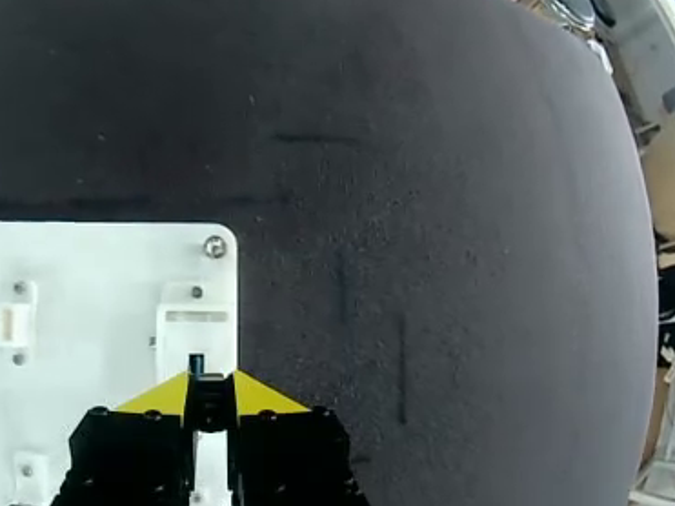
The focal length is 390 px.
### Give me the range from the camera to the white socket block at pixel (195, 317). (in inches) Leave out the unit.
5.1

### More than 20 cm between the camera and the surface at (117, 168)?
no

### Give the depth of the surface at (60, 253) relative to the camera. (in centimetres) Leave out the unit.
13.0

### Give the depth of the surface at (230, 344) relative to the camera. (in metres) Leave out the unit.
0.132

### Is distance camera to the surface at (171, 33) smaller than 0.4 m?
yes

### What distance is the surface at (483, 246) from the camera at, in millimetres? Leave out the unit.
215

